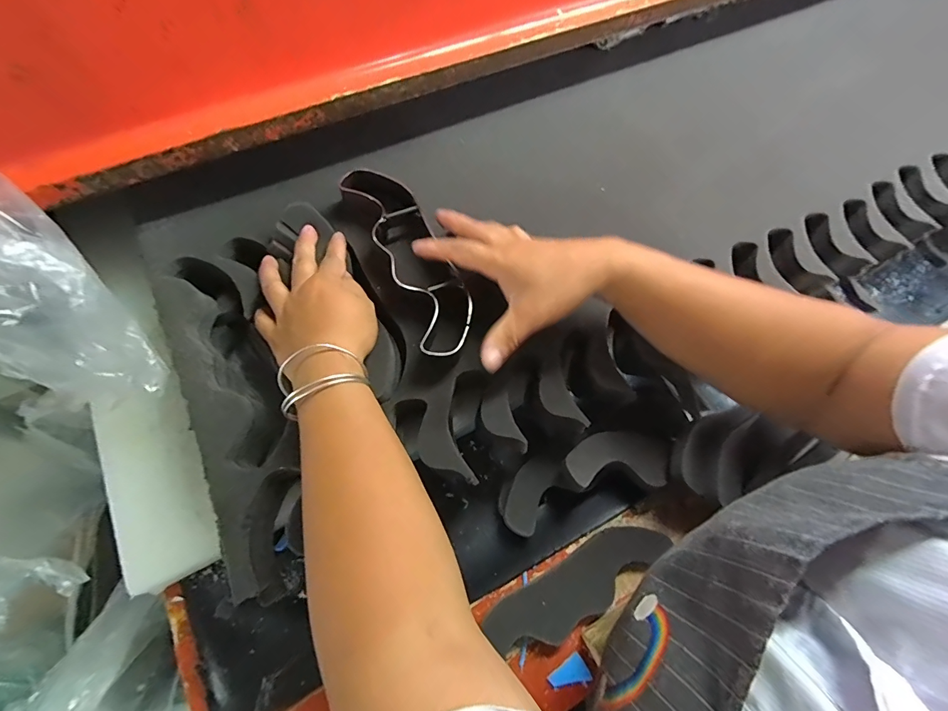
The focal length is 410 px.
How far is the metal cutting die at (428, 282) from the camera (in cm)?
38.2
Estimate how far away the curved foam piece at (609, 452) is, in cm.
38.1
